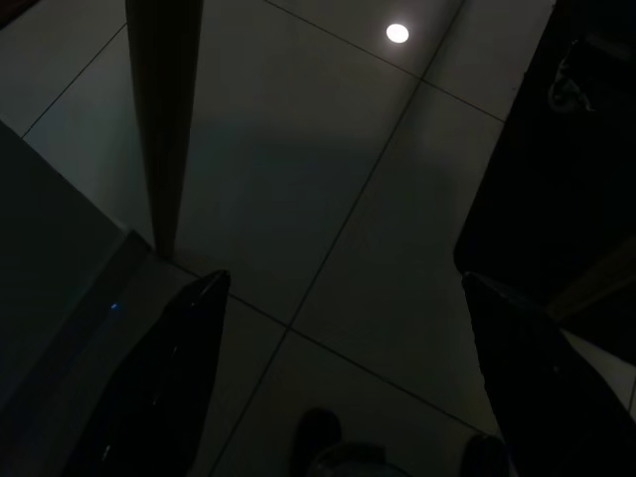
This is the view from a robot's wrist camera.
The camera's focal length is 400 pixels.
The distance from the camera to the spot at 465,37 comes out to 886 mm.
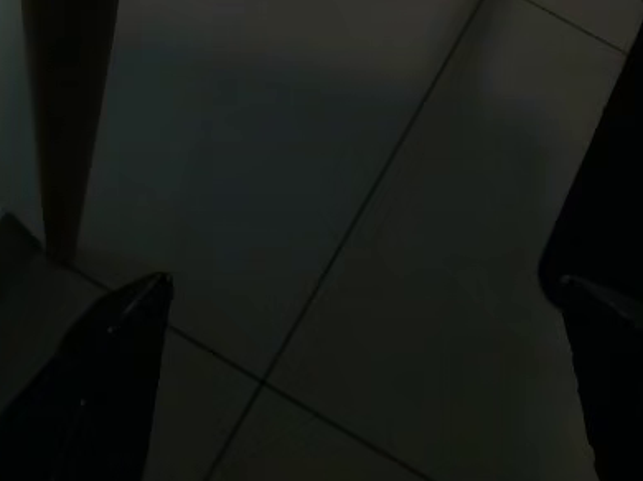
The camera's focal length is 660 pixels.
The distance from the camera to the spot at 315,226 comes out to 732 mm.
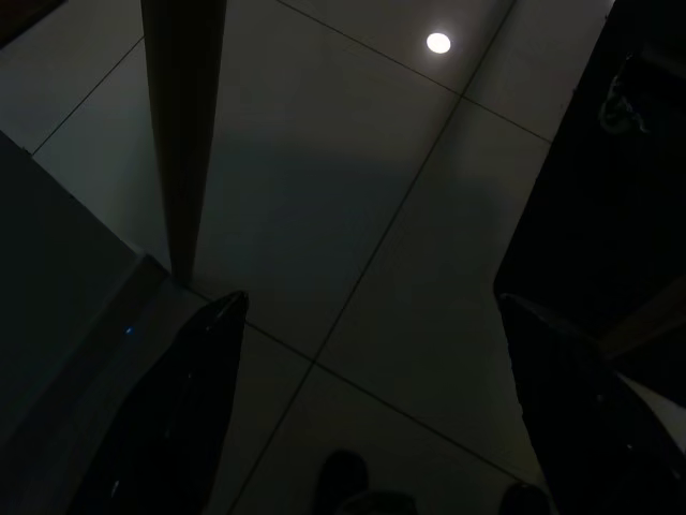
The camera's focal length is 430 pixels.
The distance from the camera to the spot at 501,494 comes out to 622 mm.
